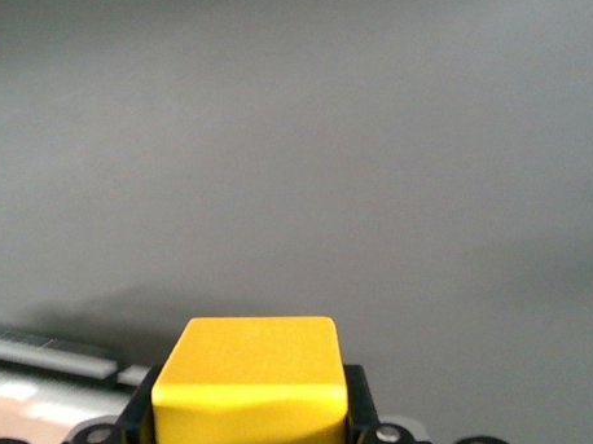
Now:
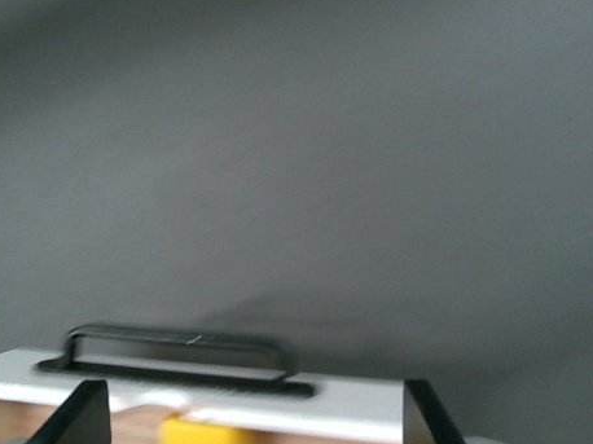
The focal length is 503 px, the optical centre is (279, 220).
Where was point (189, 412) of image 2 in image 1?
[30, 407]
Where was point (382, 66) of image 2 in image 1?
[247, 101]
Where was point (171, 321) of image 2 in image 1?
[54, 304]
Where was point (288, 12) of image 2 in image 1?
[166, 38]
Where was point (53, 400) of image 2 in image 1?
out of view
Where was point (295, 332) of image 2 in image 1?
[159, 323]
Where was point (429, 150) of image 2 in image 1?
[282, 182]
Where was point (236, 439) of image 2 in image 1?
hidden
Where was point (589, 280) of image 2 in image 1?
[404, 306]
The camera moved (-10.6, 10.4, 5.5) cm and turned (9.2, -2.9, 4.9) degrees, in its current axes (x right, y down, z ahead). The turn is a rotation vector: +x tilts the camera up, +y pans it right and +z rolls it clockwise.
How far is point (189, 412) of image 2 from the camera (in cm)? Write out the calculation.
Match in image 1: (30, 407)
Lens distortion: small
Corrected for the turn = (30, 407) rotated by (-9.2, 2.9, -4.9) degrees = (64, 521)
Parallax in x = 64 - 189 = -125 px
Pixels from centre = 64 - 279 = -215 px
Depth = (focal length * move right - pixels from centre * move ahead) / parallax = (503 * (-10.6) - (-215) * 5.5) / (-125) = (-5331.8 - (-1182.5)) / (-125) = -4149.3 / (-125) = 33.2 cm
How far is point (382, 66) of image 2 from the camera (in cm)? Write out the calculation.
Match in image 1: (247, 101)
Lens distortion: small
Corrected for the turn = (247, 101) rotated by (-9.2, 2.9, -4.9) degrees = (267, 186)
Parallax in y = 186 - 66 = 120 px
Pixels from centre = 186 - 220 = -34 px
Depth = (focal length * move down - pixels from centre * move ahead) / parallax = (503 * 10.4 - (-34) * 5.5) / 120 = (5231.2 - (-187)) / 120 = 5418.2 / 120 = 45.2 cm
